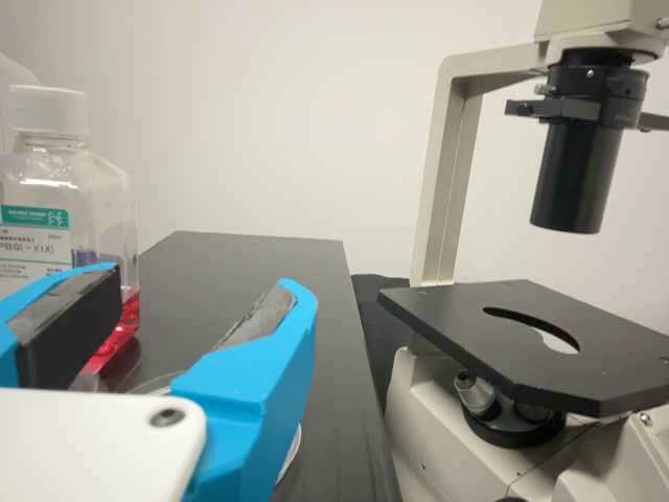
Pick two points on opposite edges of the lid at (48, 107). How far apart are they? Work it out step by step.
True span ≈ 2.6 cm
Edge pixels: (46, 134), (50, 87)
Span in the image = √((50 − 46)² + (134 − 87)²) = 47 px
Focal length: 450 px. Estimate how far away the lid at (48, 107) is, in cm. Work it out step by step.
Distance = focal length × true span / span in the image = 450 × 2.6 / 47 = 24.9 cm
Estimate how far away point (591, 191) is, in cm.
30.0
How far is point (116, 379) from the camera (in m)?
0.281
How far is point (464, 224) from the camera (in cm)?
113.7
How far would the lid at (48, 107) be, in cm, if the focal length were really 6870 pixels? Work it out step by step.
Distance = focal length × true span / span in the image = 6870 × 2.6 / 47 = 380.0 cm
